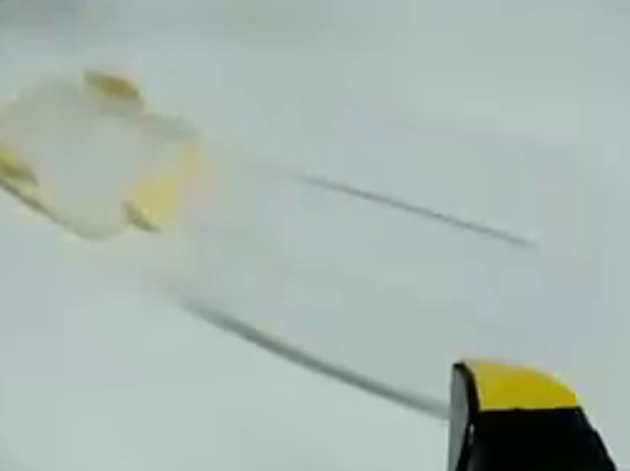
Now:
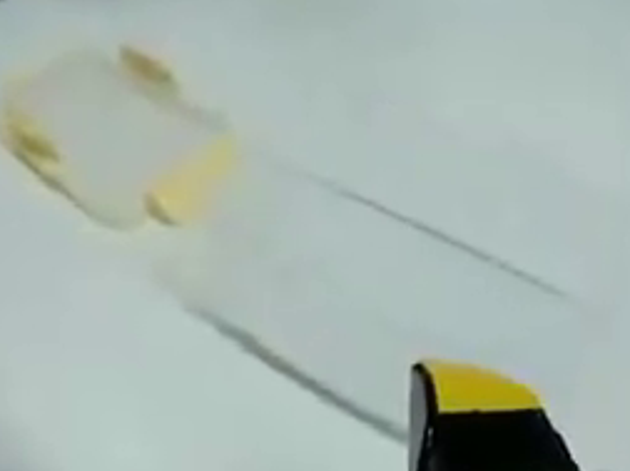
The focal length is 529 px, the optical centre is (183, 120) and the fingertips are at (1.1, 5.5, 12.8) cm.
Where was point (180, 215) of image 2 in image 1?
[161, 221]
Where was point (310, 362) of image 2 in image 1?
[305, 343]
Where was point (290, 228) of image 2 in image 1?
[268, 220]
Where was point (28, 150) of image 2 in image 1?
[8, 177]
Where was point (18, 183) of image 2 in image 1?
[1, 208]
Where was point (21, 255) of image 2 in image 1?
[9, 274]
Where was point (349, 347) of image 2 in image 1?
[342, 324]
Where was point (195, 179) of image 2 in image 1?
[170, 186]
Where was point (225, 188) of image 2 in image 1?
[200, 190]
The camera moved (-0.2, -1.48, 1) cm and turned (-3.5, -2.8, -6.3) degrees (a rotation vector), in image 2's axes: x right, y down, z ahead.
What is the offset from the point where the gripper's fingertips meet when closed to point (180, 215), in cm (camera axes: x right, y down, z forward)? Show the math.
Match in image 1: (161, 221)
Lens distortion: small
Without the rotation = (161, 221) rotated by (3.5, 2.8, 6.3) degrees = (178, 186)
Parallax in y = 186 - 215 = -29 px
Pixels from centre = 186 - 120 = 66 px
Depth = (focal length · move down - pixels from centre · move ahead) / parallax = (529 · (-1.48) - 66 · 1) / (-29) = (-782.92 - 66) / (-29) = -848.92 / (-29) = 29.3 cm
Right of the camera = (x - centre x) · depth / focal length = (180 - 183) · 29.3 / 529 = -0.2 cm
Down from the camera = (y - centre y) · depth / focal length = (215 - 120) · 29.3 / 529 = 5.3 cm
From the fingertips = (right, down, depth) - fingertips = (-0.2, 5.3, 29.3) - (1.1, 5.5, 12.8) = (-1.3, -0.2, 16.5) cm
Between the fingers? no
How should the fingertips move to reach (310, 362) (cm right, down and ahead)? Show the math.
Match in image 1: (305, 343)
Lens distortion: too large to triangulate
Depth ≈ 20.7 cm
Right of the camera ≈ 5.5 cm
Down from the camera ≈ 10.5 cm
From the fingertips = (right, down, depth) - fingertips = (5.5, 10.5, 20.7) - (1.1, 5.5, 12.8) = (4.4, 5.0, 7.9) cm
Between the fingers? no
